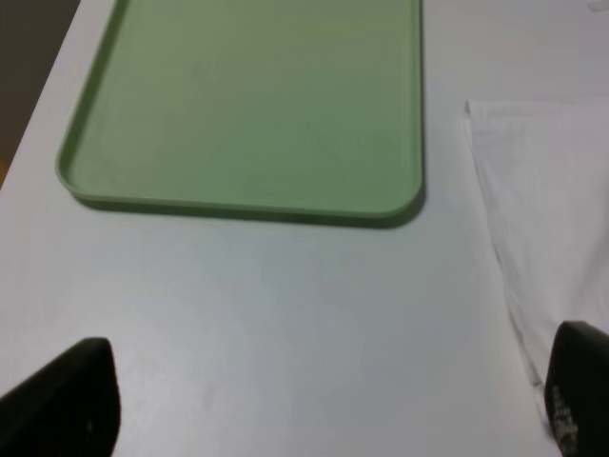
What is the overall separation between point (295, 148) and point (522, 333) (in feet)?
0.60

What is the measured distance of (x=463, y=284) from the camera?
340mm

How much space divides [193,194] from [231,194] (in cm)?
2.5

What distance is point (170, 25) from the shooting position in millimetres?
445

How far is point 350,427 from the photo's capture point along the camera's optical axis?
29.9cm

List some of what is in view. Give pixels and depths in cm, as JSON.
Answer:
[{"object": "tray", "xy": [248, 95], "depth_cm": 40.9}]

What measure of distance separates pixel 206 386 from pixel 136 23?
0.950ft

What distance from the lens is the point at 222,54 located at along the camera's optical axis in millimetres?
428

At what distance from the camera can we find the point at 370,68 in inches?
16.56

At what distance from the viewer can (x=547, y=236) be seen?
1.160ft

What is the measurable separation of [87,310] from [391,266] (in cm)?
18.0

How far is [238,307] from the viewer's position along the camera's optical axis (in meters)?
0.34

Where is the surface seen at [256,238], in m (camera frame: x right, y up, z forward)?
(-0.033, -0.004, 0.359)

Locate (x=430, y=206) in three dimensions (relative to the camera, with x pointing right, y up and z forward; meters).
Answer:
(0.077, 0.016, 0.367)

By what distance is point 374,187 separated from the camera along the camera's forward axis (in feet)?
1.22
